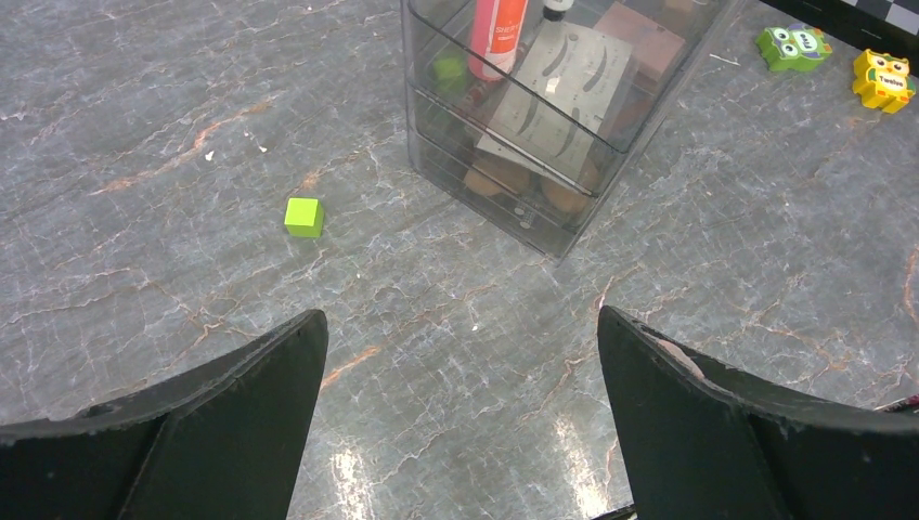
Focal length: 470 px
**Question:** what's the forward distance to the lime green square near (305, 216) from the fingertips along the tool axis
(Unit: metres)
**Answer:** approximately 0.193 metres

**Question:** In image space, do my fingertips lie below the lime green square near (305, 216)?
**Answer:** yes

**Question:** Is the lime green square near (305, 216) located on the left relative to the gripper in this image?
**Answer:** yes

